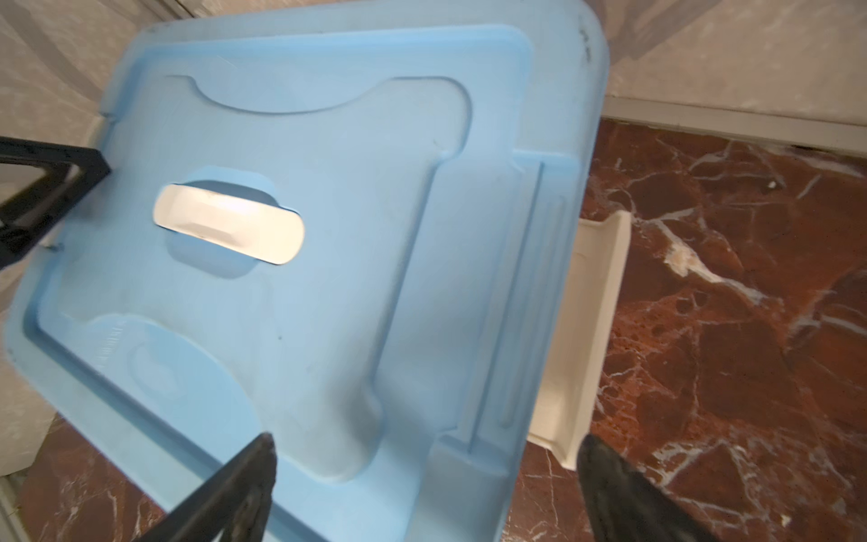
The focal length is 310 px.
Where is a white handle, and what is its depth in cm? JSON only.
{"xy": [248, 226], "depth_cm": 15.2}
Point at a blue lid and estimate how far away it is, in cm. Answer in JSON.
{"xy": [402, 119], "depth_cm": 13.6}
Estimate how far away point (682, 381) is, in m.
0.226
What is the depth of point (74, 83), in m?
0.421
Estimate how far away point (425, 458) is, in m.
0.110
